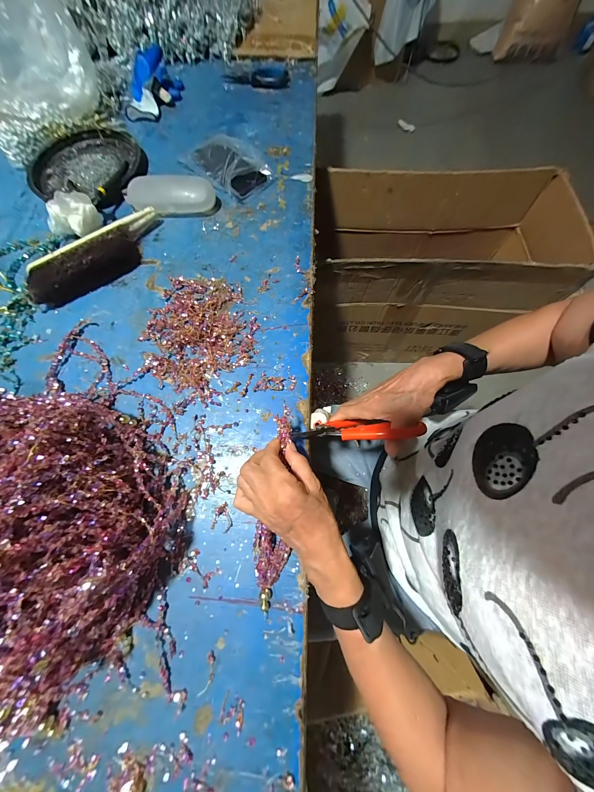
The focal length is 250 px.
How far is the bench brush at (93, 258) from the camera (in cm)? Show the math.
Edge pixels: (26, 287), (162, 221)
Real size parallel to the image plane ≈ 25.5 cm
Size in the image = sqrt((162 - 26)^2 + (287 - 221)^2) = 151 px
Depth = focal length * real size / size in the image = 250 * 25.5 / 151 = 42.2 cm
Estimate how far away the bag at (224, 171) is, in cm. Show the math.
Edge pixels: (202, 143), (261, 187)
Real size parallel to the image plane ≈ 14.8 cm
Size in the image = sqrt((261 - 202)^2 + (187 - 143)^2) = 74 px
Depth = focal length * real size / size in the image = 250 * 14.8 / 74 = 50.0 cm
